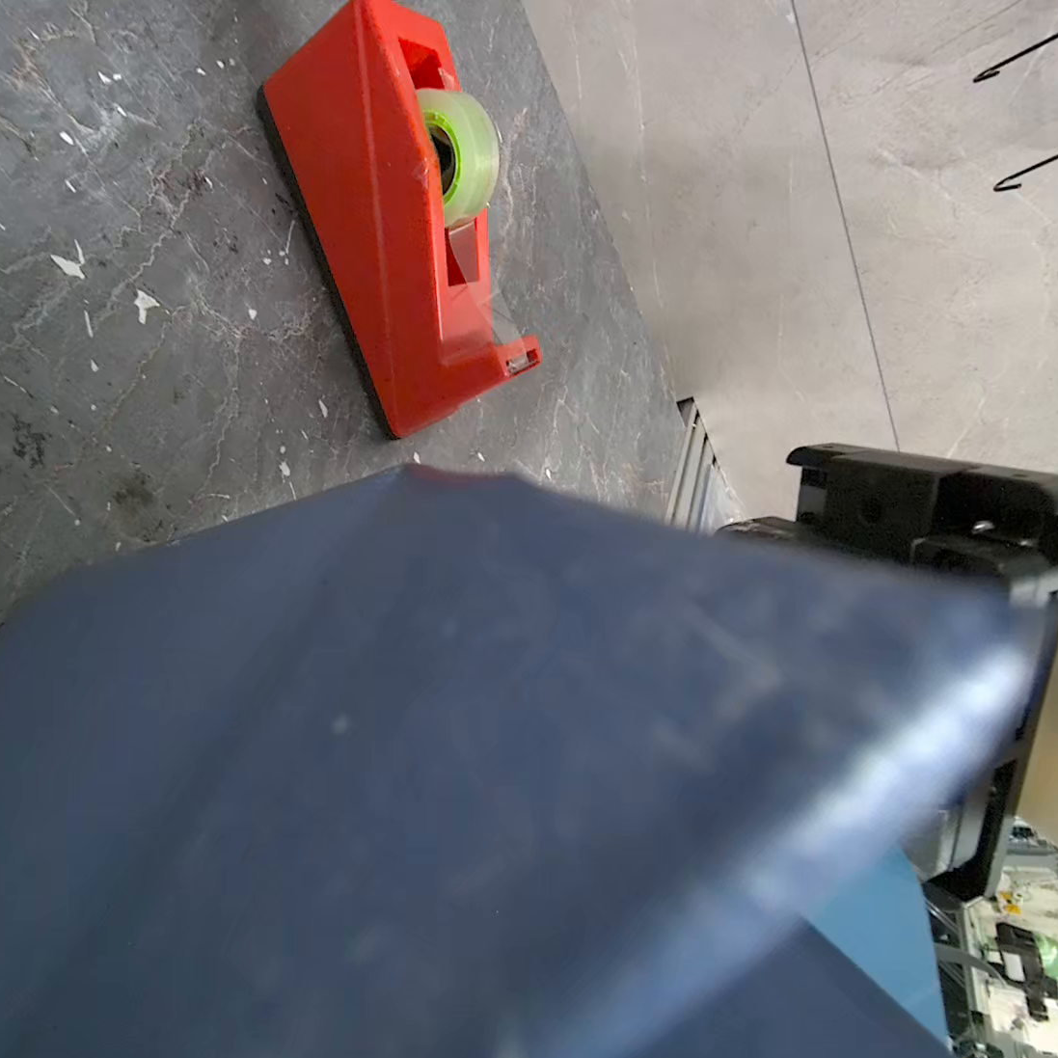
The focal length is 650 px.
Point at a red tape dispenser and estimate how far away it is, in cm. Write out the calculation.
Position in the image: (392, 230)
Opposite edges: (318, 241), (498, 173)
Apparent size = sqrt((498 - 318)**2 + (241 - 173)**2) = 192 px
True size ~ 8.2 cm
Depth = focal length * true size / apparent size = 650 * 8.2 / 192 = 27.8 cm
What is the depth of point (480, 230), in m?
0.293
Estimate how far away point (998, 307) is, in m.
0.586
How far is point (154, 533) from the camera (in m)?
0.211
